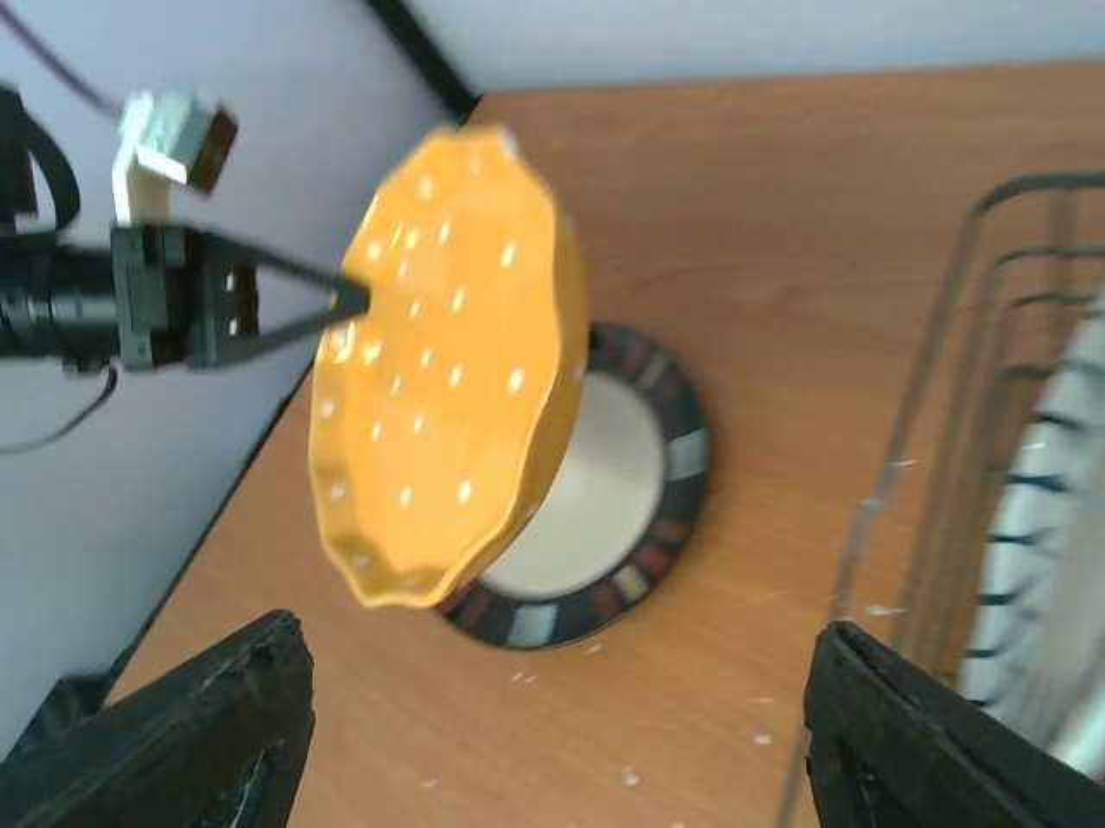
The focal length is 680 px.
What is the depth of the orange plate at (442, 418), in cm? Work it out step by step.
True size: about 17.8 cm
Opposite edges: (411, 605), (487, 129)
Size in pixels = sqrt((487 - 411)^2 + (605 - 129)^2) = 482 px
Distance from the camera = focal length * true size / size in pixels = 680 * 17.8 / 482 = 25.1 cm
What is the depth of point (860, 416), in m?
0.378
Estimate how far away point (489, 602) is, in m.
0.418
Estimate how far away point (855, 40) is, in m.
0.485
